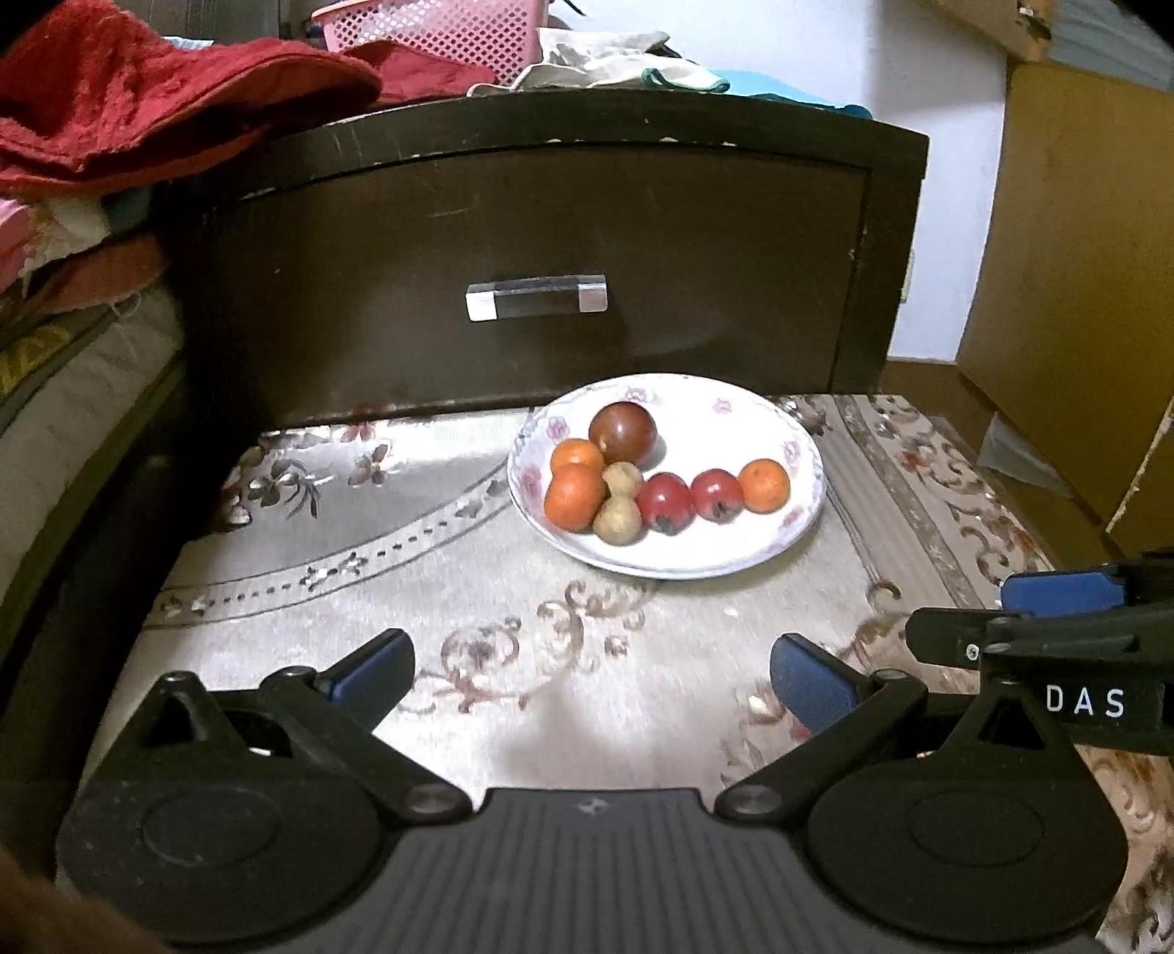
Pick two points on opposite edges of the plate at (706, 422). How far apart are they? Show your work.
True size ≈ 17.6 cm
Opposite edges: (507, 476), (823, 476)
Size in pixels = 823 − 507 = 316 px
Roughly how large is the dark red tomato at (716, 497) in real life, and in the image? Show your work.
True size ≈ 2.9 cm
Opposite edges: (708, 470), (725, 522)
Size in pixels = √((725 − 708)² + (522 − 470)²) = 55 px
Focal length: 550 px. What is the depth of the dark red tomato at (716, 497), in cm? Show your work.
Distance from the camera = focal length × true size ÷ size in pixels = 550 × 2.9 ÷ 55 = 29.0 cm
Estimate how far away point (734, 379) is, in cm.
38.8
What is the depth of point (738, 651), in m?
0.245
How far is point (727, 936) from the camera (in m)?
0.038
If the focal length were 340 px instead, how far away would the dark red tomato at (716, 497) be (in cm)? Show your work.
Distance from the camera = focal length × true size ÷ size in pixels = 340 × 2.9 ÷ 55 = 17.9 cm
